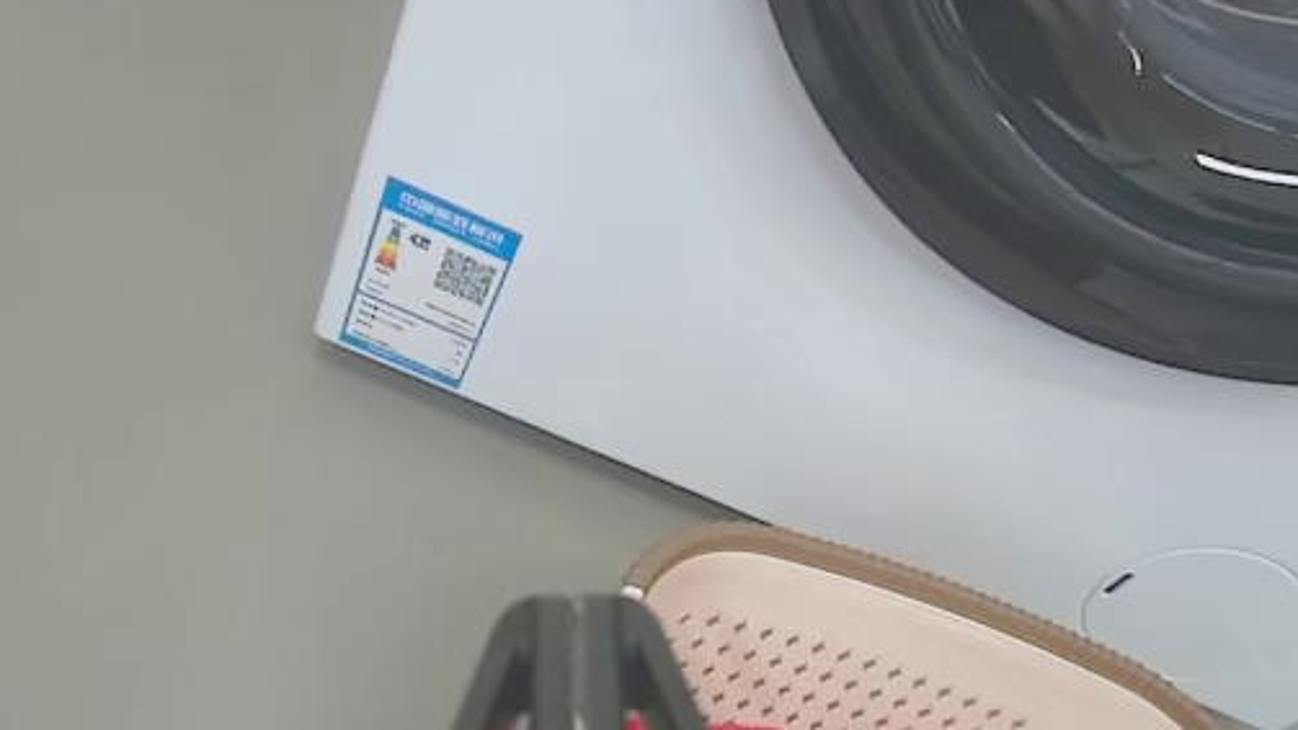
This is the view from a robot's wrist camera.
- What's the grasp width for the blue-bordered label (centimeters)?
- 7.7 cm
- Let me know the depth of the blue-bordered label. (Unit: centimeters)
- 70.6 cm
